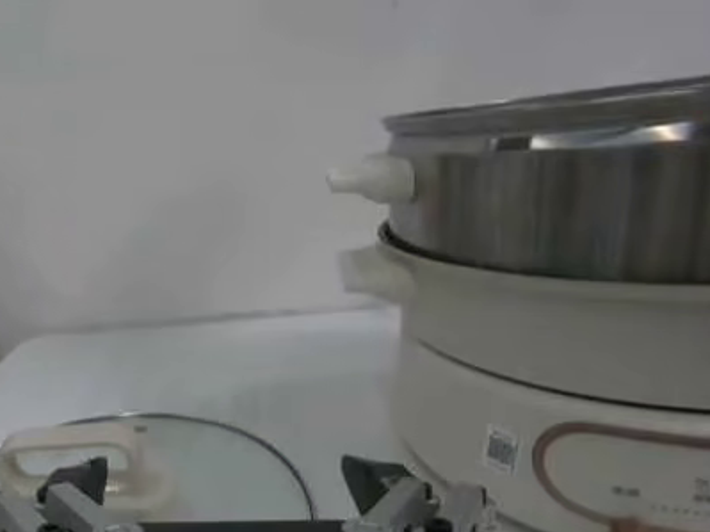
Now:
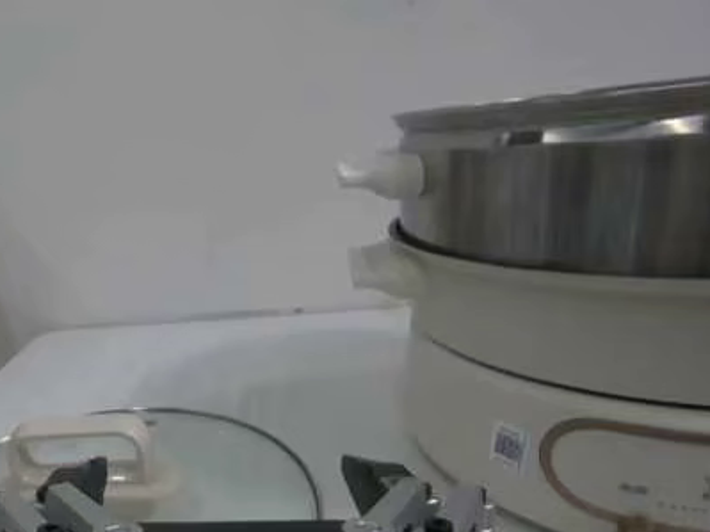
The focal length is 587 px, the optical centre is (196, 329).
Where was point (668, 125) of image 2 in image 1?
[655, 132]
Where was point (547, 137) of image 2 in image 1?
[535, 143]
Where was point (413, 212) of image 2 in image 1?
[402, 216]
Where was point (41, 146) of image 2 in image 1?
[24, 149]
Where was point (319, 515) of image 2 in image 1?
[313, 517]
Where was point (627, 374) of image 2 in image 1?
[617, 378]
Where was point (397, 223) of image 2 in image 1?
[386, 227]
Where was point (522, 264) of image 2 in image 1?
[512, 269]
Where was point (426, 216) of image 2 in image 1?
[415, 220]
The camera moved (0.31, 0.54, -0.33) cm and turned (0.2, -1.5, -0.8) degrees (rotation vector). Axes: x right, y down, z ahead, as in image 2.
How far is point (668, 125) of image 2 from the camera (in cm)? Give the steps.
In image 1: (655, 132)
Lens distortion: too large to triangulate
Estimated depth ≈ 21.8 cm
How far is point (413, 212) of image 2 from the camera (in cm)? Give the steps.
In image 1: (402, 216)
Lens distortion: small
Corrected for the turn = (402, 216) rotated by (-0.2, 1.5, 0.8) degrees = (421, 220)
Disparity in x = 421 − 413 = 8 px, too small to triangulate
Estimated depth ≈ 34.4 cm
